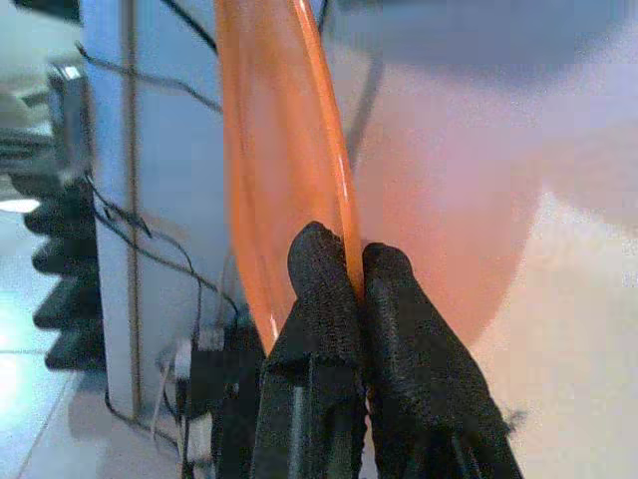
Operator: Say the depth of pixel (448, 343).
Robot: 6.6 cm
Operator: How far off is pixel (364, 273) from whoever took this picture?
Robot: 8.5 cm
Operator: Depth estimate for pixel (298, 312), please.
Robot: 7.0 cm
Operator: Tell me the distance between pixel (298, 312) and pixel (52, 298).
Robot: 70.5 cm
